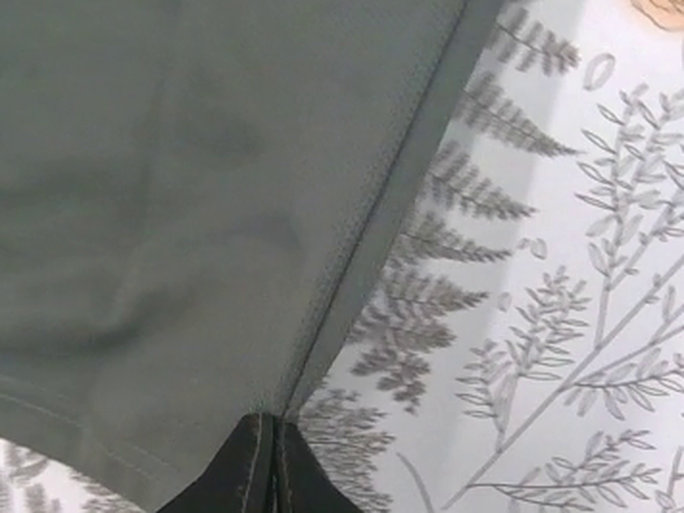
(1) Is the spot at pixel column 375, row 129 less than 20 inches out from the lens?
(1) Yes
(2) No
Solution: (1)
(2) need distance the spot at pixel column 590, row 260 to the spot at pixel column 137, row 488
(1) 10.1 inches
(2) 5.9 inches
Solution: (2)
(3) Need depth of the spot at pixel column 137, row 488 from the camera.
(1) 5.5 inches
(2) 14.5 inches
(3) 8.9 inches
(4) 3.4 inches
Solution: (3)
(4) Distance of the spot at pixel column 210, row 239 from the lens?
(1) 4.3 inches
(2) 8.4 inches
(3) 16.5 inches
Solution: (2)
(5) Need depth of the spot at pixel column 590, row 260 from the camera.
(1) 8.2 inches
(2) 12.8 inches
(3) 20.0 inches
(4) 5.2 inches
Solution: (1)
